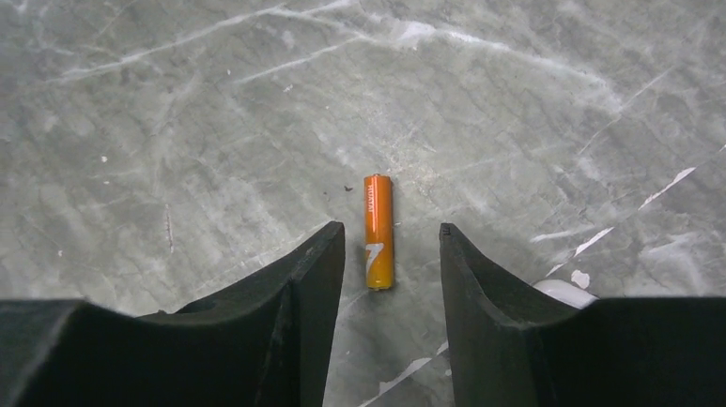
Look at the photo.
What's the straight-line gap from fingertip to the orange battery at (378,231)? Tell me briefly.
0.008 metres.
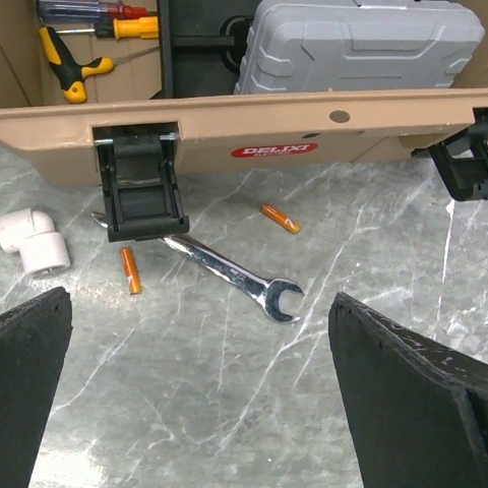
What's the straight-line gap from fingertip to the wrench at (235,272)? Tell me briefly.
0.273 metres.
